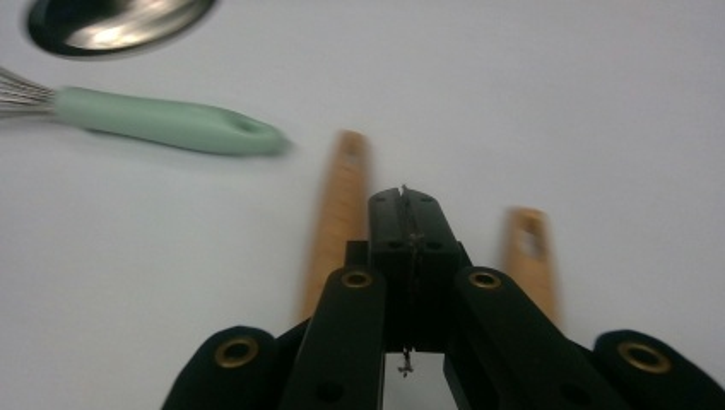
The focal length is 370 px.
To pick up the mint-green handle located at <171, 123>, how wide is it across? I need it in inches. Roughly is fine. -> Just about 1 inch.
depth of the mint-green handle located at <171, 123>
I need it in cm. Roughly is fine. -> Its depth is about 20 centimetres.
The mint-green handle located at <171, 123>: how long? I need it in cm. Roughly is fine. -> 13 centimetres, roughly.
